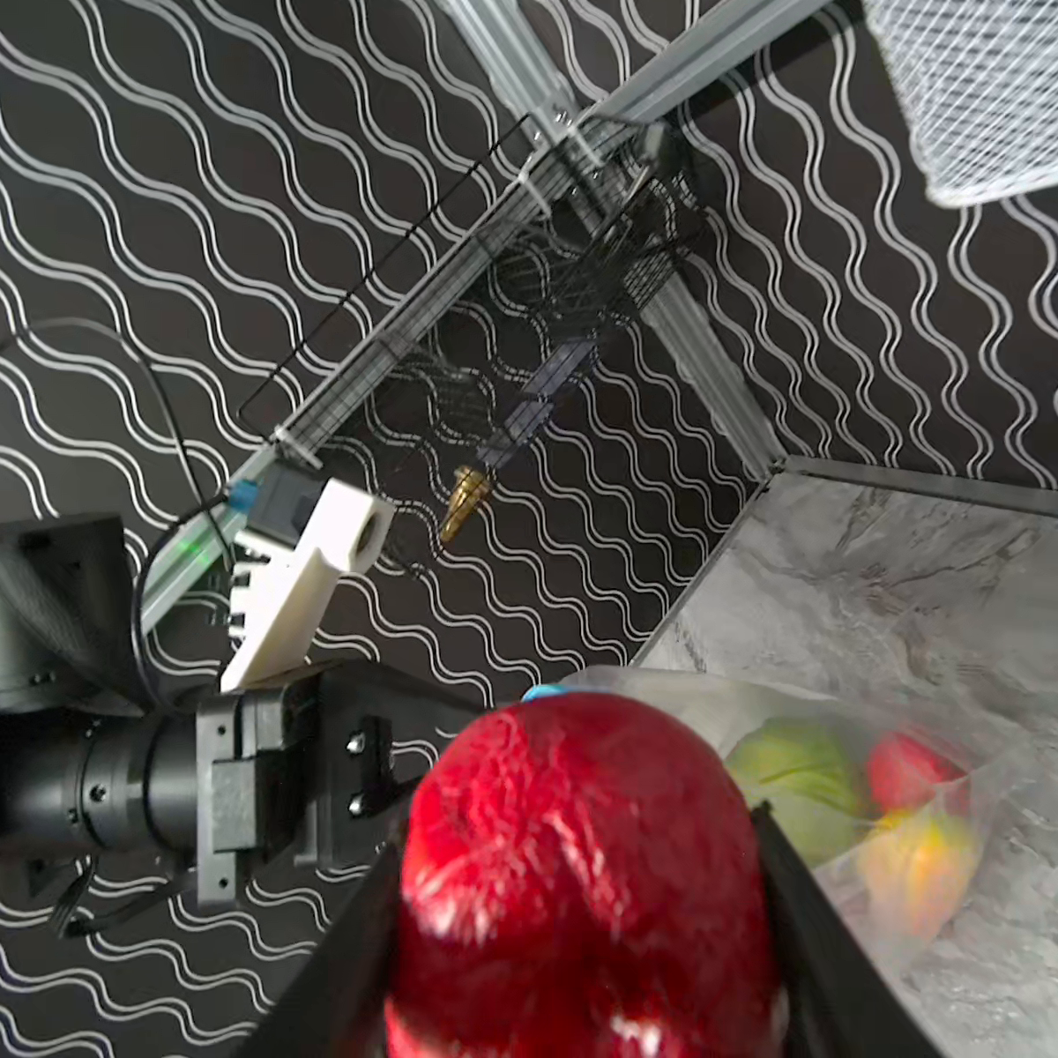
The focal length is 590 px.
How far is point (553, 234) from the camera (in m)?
0.59
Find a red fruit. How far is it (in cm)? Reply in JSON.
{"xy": [584, 916], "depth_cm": 6.8}
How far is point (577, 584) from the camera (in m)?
0.66
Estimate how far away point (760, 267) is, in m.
0.55
